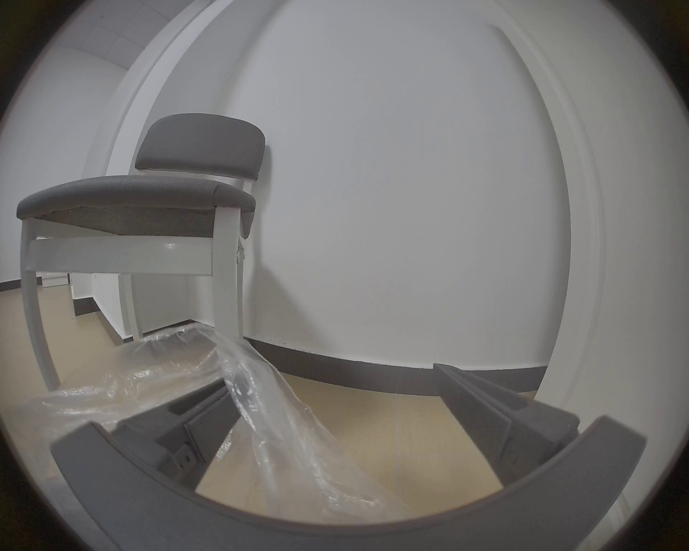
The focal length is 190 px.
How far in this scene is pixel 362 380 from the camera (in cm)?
48.4

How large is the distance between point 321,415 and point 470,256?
537 millimetres

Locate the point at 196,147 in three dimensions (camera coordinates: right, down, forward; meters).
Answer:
(-0.409, -0.354, 0.362)

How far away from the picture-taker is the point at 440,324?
1.442 ft

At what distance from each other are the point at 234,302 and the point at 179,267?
6.8 cm

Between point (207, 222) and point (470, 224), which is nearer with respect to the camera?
point (207, 222)

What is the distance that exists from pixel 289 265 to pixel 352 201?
0.806ft

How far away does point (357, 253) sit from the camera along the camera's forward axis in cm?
47.2

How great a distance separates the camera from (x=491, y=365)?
0.41m

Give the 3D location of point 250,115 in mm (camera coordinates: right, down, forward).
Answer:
(-349, -592, 508)

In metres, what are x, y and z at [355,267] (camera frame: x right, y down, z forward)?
(0.026, -0.020, 0.475)

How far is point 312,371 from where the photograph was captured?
51.2cm

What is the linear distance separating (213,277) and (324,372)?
44.7 centimetres

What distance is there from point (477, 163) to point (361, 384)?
0.69 metres

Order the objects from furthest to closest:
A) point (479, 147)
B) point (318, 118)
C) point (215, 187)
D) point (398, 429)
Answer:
point (318, 118)
point (479, 147)
point (398, 429)
point (215, 187)

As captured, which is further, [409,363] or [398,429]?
[409,363]

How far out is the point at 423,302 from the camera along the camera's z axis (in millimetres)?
446

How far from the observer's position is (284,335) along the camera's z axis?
52.9cm

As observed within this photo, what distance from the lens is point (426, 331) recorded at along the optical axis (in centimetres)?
44.8

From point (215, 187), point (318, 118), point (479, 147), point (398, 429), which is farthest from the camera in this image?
point (318, 118)

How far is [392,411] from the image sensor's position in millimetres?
402

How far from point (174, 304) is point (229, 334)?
24.86 inches

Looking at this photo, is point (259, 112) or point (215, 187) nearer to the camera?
point (215, 187)
